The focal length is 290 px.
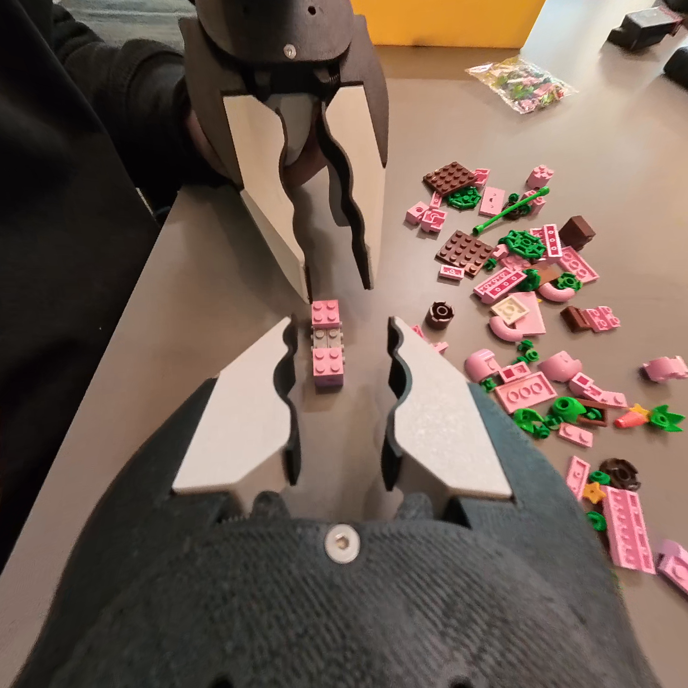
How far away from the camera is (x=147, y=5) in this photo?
226.3 centimetres

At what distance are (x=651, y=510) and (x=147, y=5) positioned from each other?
12.636ft

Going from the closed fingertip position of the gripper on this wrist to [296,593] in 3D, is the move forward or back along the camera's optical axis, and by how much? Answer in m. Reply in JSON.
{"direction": "back", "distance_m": 0.108}

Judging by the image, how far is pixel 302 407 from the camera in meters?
0.167

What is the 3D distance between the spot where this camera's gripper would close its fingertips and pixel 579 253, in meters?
0.197

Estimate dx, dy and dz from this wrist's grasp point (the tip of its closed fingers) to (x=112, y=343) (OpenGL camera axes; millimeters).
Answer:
(-148, -14, -32)

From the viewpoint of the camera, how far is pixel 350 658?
0.126 feet

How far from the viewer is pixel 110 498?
6.0 centimetres

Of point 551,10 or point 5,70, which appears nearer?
point 5,70

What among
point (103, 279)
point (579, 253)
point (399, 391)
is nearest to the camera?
point (399, 391)

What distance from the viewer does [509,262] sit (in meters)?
0.207

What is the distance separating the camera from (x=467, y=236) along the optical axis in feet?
0.715

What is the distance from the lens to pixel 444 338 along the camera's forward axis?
7.33 inches

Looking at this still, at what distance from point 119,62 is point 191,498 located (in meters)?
0.326

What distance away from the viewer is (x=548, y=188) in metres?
0.226

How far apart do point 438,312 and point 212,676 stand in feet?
0.572

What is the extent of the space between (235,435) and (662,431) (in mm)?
222

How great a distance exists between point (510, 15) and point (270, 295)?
44.4 centimetres

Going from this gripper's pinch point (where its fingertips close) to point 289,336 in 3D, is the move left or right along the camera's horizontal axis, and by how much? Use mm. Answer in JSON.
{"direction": "left", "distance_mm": 23}

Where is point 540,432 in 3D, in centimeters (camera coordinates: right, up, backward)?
(10.5, -4.7, -15.4)

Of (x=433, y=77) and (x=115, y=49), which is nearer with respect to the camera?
(x=115, y=49)

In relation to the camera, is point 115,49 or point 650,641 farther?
point 115,49

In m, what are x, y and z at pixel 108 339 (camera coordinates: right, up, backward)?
(-0.154, 0.003, -0.189)

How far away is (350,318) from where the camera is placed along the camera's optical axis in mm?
193

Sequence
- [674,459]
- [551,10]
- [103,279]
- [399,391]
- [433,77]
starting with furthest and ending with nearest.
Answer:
[551,10] → [433,77] → [103,279] → [674,459] → [399,391]

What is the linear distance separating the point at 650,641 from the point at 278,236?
0.798 feet

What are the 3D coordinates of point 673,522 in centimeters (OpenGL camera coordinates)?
(16.0, -8.7, -14.0)
